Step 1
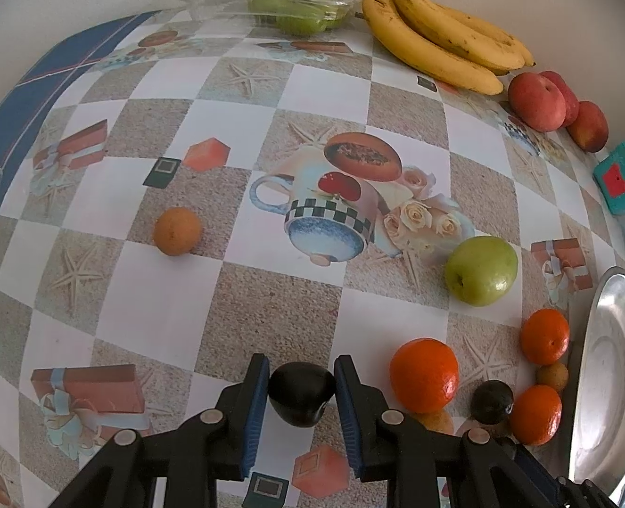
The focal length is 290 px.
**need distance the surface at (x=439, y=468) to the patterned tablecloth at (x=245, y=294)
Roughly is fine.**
I'd say 0.12 m.

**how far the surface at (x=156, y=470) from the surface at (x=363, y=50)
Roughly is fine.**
roughly 0.35 m

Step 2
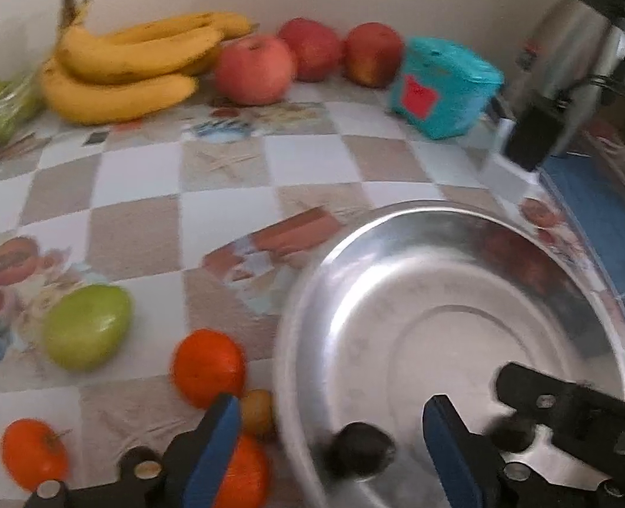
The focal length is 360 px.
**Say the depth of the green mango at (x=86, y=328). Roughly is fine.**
Maybe 0.15 m.

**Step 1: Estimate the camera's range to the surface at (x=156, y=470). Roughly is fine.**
0.06 m or so.

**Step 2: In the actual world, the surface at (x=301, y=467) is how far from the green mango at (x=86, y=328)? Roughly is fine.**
Best guess: 0.12 m.

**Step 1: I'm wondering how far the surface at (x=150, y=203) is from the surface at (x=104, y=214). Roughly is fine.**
Straight line: 0.04 m.

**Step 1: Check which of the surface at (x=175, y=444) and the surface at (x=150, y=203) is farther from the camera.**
The surface at (x=150, y=203) is the farther one.

